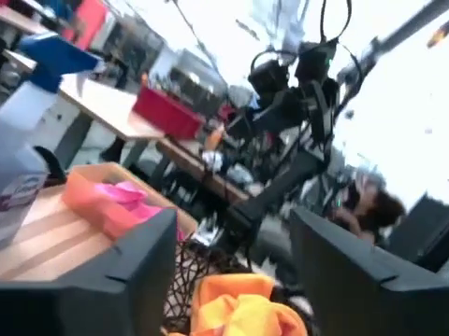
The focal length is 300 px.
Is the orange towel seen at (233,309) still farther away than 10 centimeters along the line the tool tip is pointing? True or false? True.
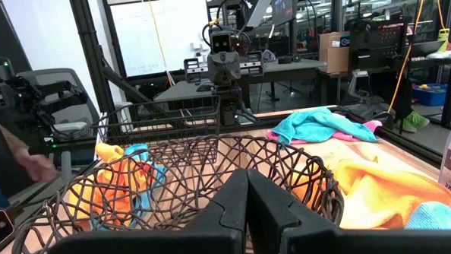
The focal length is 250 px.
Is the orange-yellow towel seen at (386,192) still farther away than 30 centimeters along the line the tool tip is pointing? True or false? False.
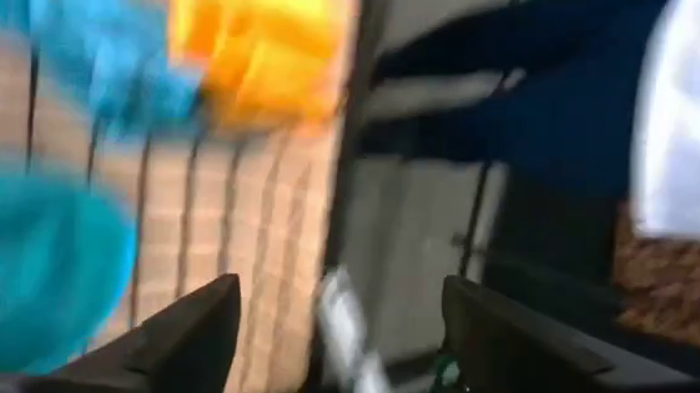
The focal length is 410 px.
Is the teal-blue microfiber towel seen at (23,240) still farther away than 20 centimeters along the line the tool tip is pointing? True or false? False.
